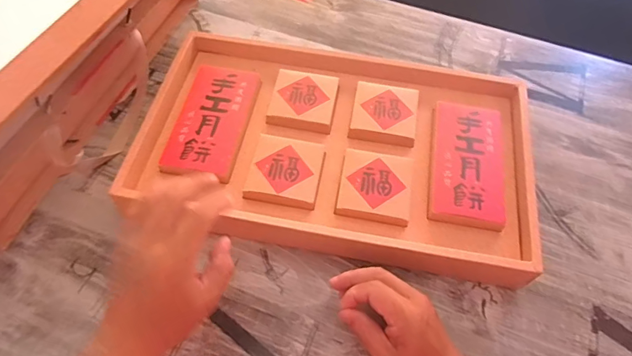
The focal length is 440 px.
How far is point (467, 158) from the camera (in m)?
0.532
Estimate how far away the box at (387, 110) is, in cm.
58.3
